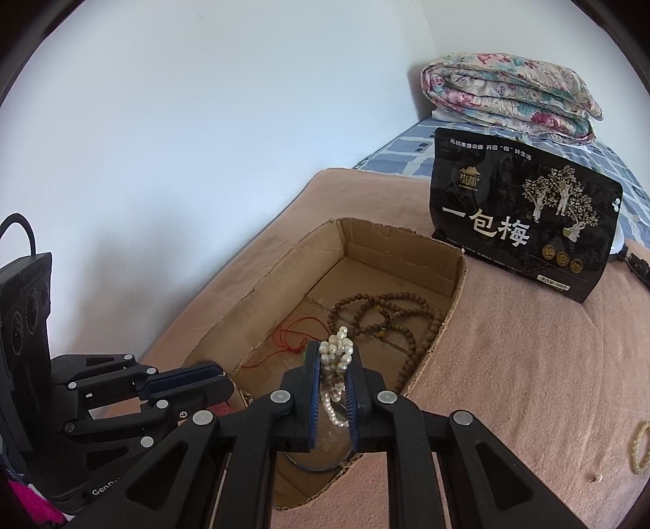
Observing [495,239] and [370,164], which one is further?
[370,164]

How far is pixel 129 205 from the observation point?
0.257 m

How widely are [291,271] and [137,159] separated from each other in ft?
0.904

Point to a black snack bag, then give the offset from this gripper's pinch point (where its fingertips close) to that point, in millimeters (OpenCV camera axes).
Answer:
(524,212), offset (212, -112, 70)

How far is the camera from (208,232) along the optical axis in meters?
0.375

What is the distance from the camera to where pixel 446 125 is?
2.353 feet

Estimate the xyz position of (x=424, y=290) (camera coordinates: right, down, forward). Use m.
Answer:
(0.107, 0.009, 0.259)

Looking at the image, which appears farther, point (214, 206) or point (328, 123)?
point (328, 123)

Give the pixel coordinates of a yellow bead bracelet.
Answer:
(640, 448)

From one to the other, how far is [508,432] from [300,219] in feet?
1.404

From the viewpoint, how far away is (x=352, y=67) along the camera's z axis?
474 mm

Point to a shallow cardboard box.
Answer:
(252, 293)

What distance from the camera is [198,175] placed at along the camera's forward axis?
0.328 metres

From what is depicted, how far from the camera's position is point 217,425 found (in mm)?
66

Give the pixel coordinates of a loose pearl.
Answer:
(597, 477)

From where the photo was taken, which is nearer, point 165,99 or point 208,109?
point 165,99

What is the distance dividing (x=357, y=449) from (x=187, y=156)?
40.3 centimetres

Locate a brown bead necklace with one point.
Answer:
(410, 326)

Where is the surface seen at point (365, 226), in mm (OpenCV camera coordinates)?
(44, -64, 276)

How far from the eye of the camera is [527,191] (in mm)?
186

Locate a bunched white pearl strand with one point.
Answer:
(336, 358)

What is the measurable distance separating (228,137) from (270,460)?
430 millimetres

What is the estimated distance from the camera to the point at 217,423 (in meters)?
0.066
